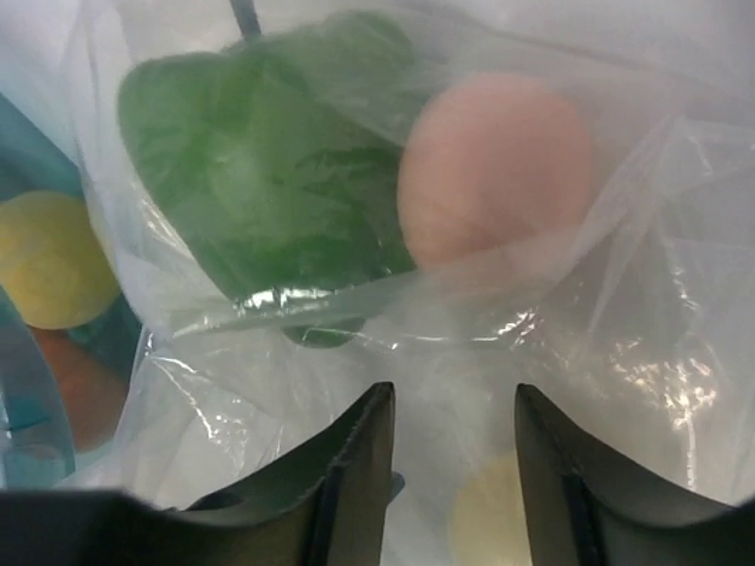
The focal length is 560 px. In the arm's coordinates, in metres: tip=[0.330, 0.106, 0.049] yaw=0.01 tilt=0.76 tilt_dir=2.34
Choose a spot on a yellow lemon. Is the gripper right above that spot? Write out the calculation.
Yellow lemon: pixel (58, 278)
Spot straight below the gripper: (519, 349)
Offset right in the image ≈ -0.204 m
Offset up in the image ≈ 0.006 m
Image right, in the arm's axes = (cos(yaw), sin(yaw)) = (cos(0.01), sin(0.01)) = (1.000, 0.010)
Image up, in the arm's axes = (-sin(yaw), cos(yaw)) = (-0.010, 1.000)
Move = offset right · image right + offset up · image up = -0.204 · (1.000, 0.010) + 0.006 · (-0.010, 1.000) = (-0.204, 0.004) m
Goal = tip + move = (0.330, 0.106) + (-0.204, 0.004) = (0.126, 0.110) m
Length of the move = √((-0.204)² + 0.004²) = 0.204 m
Lined up (within 0.02 m)? 0.204 ≥ 0.02, so no
